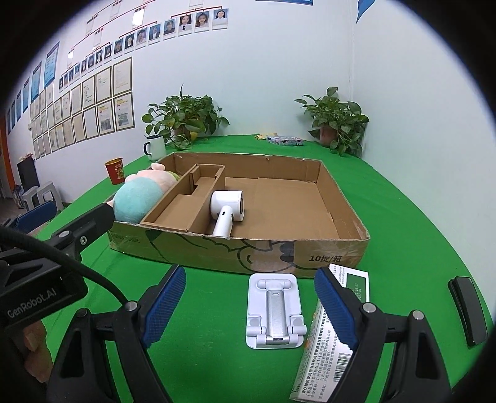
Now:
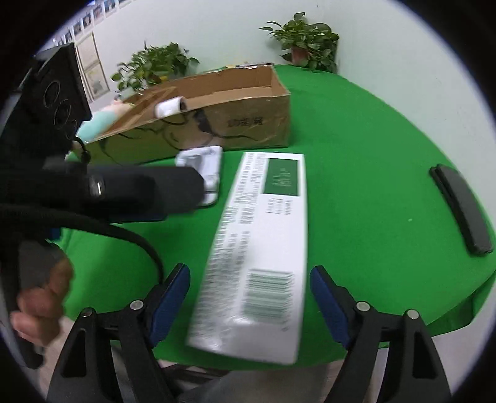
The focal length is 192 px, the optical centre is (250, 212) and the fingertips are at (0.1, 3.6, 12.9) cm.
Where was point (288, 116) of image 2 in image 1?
[363, 255]
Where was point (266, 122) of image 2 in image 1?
[343, 260]
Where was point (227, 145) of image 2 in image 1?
[300, 274]
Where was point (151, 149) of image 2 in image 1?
[215, 260]
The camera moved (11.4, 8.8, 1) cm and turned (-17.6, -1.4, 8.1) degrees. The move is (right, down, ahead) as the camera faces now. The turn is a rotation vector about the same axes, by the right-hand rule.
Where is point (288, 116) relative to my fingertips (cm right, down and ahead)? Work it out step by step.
Match in image 1: (363, 255)
Lens distortion: too large to triangulate
Depth: about 21.7 cm
Right of the camera: about 4.8 cm
Down from the camera: about -12.1 cm
From the fingertips = (right, down, depth) - fingertips = (4.8, -12.1, 21.7) - (0.1, 3.6, 12.9) = (4.7, -15.7, 8.8) cm
If I closed now, would that point be between the fingertips? no
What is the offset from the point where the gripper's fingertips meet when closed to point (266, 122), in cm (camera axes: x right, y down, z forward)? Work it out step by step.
Match in image 1: (343, 260)
Lens distortion: too large to triangulate
Depth: about 22.4 cm
Right of the camera: about 2.0 cm
Down from the camera: about -11.4 cm
From the fingertips = (right, down, depth) - fingertips = (2.0, -11.4, 22.4) - (0.1, 3.6, 12.9) = (1.9, -15.0, 9.5) cm
If I closed now, would that point be between the fingertips? no
